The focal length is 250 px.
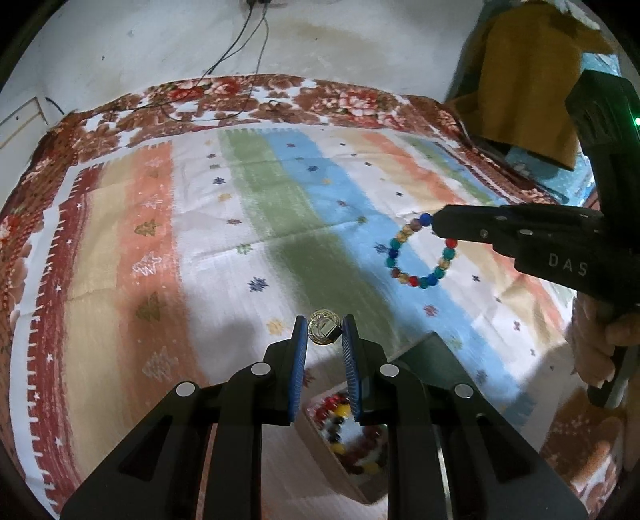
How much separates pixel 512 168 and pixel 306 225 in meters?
1.165

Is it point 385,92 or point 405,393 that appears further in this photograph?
point 385,92

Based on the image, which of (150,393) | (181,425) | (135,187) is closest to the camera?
(181,425)

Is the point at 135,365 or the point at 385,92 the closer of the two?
the point at 135,365

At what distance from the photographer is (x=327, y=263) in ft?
1.071

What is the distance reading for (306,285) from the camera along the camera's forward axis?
296 mm

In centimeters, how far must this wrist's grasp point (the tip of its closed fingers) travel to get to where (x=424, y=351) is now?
12.4

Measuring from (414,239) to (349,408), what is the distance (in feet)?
0.975

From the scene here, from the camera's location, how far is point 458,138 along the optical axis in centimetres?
97.7

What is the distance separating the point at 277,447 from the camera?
0.168m

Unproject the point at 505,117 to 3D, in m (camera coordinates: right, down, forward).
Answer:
(0.877, -0.711, 0.784)

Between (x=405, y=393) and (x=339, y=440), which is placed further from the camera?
(x=339, y=440)

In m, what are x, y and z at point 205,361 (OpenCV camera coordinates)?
(-0.114, 0.094, 0.204)

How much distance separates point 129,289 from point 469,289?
48.8 cm

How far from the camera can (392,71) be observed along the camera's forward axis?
36.58 inches

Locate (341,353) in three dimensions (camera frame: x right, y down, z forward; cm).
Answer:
(1.9, 9.5, 24.8)

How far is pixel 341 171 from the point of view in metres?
0.495

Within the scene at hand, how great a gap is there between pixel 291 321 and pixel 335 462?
15.4 cm

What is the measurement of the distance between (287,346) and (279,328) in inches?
6.50

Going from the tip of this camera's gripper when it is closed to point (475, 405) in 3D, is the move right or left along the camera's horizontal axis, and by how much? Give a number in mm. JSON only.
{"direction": "right", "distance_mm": 45}

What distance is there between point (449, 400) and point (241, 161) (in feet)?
1.648

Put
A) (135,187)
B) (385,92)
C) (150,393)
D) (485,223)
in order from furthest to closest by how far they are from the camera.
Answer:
1. (385,92)
2. (135,187)
3. (150,393)
4. (485,223)

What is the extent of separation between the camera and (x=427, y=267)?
1.189 feet

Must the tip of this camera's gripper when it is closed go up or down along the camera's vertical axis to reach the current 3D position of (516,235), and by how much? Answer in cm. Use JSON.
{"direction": "up", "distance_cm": 4.8}

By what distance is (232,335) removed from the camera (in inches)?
9.09

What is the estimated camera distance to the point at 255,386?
68mm

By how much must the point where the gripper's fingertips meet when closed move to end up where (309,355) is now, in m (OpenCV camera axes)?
(-0.015, 0.058, 0.108)
